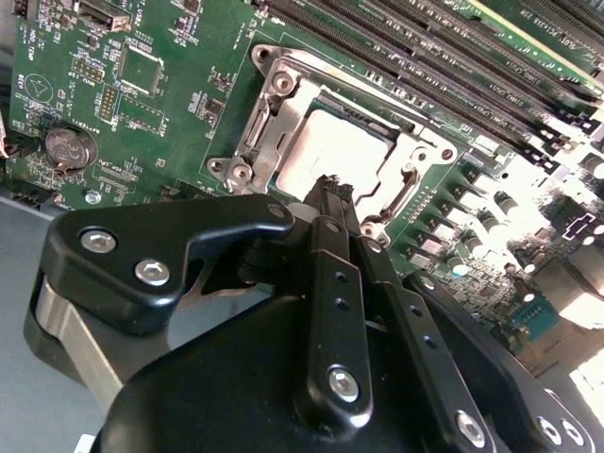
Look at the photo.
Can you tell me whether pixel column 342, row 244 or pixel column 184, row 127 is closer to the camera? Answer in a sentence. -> In the comparison between pixel column 342, row 244 and pixel column 184, row 127, the closer to the camera is pixel column 342, row 244.
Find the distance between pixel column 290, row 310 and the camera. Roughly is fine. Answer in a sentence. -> The z-distance from the camera to pixel column 290, row 310 is 8 cm.
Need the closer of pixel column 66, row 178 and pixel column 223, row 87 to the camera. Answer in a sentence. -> Of pixel column 66, row 178 and pixel column 223, row 87, the camera is closer to pixel column 223, row 87.
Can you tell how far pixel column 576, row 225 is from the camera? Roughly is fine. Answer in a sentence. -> The distance from the camera to pixel column 576, row 225 comes out to 18 cm.
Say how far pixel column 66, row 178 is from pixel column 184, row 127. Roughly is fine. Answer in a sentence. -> Pixel column 184, row 127 lies at a distance from pixel column 66, row 178 of about 7 cm.
